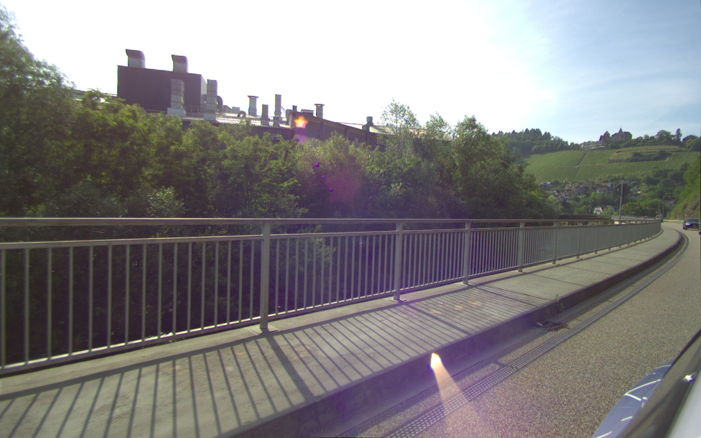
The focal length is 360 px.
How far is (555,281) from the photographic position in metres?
7.33

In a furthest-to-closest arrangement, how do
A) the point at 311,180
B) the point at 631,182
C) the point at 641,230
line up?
1. the point at 311,180
2. the point at 641,230
3. the point at 631,182

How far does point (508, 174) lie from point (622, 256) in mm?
30465

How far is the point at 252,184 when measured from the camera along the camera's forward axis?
89.1 feet

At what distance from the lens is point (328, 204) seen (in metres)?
27.1

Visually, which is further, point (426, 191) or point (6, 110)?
point (426, 191)

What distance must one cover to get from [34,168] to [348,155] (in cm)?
2213

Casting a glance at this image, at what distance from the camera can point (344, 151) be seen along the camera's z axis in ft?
105

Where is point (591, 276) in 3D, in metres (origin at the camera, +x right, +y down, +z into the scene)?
(5.39, 1.31, 7.96)

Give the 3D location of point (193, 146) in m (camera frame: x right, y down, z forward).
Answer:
(-9.68, -4.21, 23.08)

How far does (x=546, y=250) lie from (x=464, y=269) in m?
4.04

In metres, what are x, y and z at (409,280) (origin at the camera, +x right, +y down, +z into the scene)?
(5.30, 5.30, 30.27)

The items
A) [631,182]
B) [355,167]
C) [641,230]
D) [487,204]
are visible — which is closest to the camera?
[631,182]

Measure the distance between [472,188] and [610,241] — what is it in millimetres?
27411

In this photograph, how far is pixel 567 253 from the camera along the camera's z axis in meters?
10.7

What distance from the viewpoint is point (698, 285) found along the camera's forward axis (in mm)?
8095

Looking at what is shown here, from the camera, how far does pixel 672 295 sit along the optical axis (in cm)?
719

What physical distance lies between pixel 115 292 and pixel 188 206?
7.11 m

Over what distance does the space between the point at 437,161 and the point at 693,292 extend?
36688 mm

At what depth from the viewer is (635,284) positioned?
325 inches

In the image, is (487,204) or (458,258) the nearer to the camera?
(458,258)

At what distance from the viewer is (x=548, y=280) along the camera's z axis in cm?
737

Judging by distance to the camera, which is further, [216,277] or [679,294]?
[216,277]
